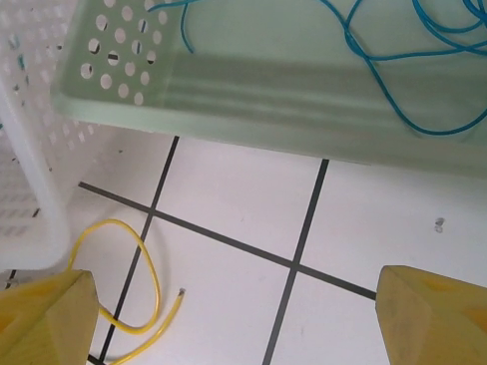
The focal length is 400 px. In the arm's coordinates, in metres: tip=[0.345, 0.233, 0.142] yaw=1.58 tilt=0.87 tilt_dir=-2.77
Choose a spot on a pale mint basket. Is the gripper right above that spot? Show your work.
Pale mint basket: pixel (272, 79)
Where the gripper would land: (330, 282)
Error right in the picture ~ -0.023 m
Error up in the picture ~ 0.119 m
Picture right, in the arm's axes = (cos(yaw), sin(yaw)) = (cos(1.58), sin(1.58)) = (-0.009, 1.000)
Picture up, in the arm's axes = (-sin(yaw), cos(yaw)) = (-1.000, -0.009)
Move = error right * picture right + error up * picture up = -0.023 * (-0.009, 1.000) + 0.119 * (-1.000, -0.009) = (-0.119, -0.024) m
New position = tip + move = (0.345, 0.233) + (-0.119, -0.024) = (0.226, 0.209) m
Distance to move = sqrt((-0.119)**2 + (-0.024)**2) = 0.121 m
Lined up (within 0.02 m)? 0.121 >= 0.02, so no
